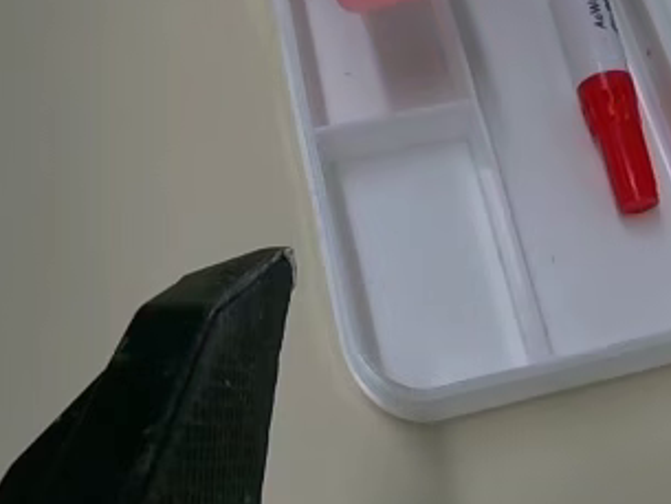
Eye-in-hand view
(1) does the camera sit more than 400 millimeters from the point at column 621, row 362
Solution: No
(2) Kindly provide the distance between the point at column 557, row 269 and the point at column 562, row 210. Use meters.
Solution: 0.014 meters
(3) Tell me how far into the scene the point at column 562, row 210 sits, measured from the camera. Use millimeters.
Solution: 192 millimeters
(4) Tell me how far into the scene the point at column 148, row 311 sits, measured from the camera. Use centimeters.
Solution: 8.2 centimeters
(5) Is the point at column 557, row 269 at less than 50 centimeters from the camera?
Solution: Yes
